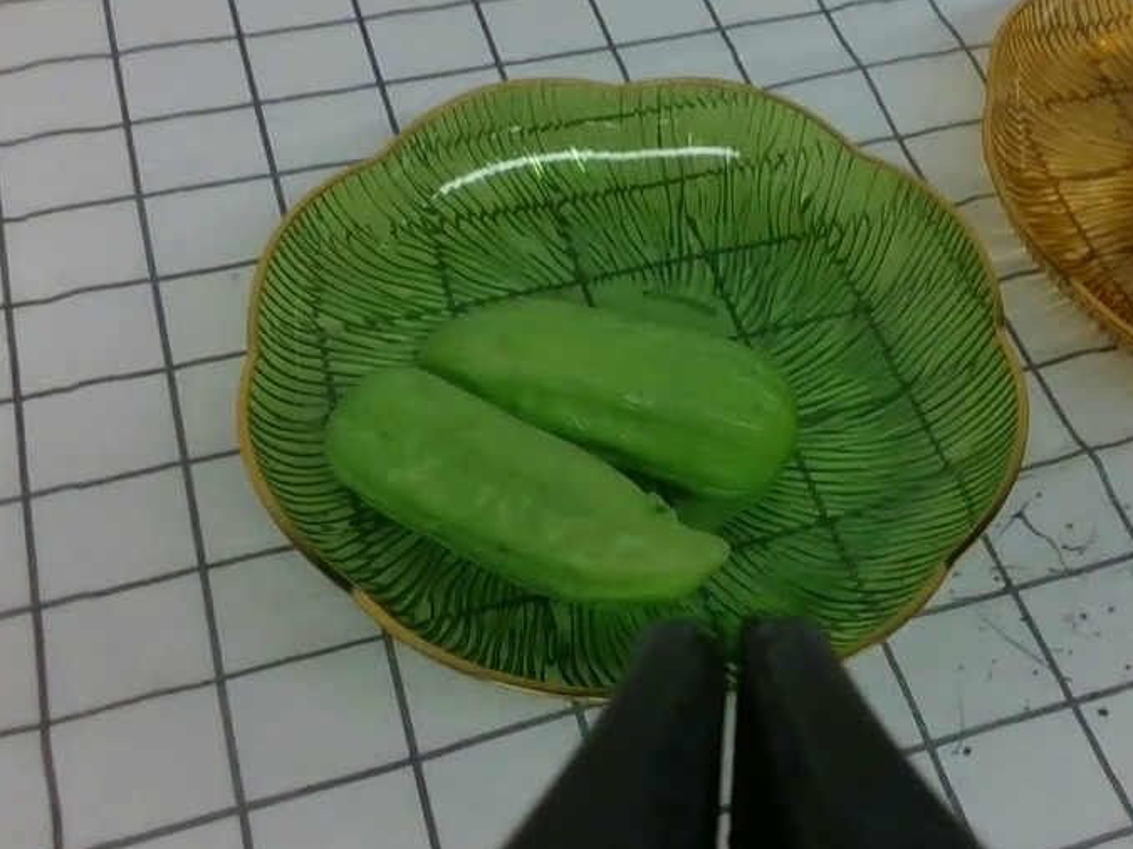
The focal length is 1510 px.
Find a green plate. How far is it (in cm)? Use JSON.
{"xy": [670, 202], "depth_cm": 55.7}
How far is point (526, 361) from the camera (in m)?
0.46
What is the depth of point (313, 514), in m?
0.45
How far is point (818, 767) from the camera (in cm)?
9.0
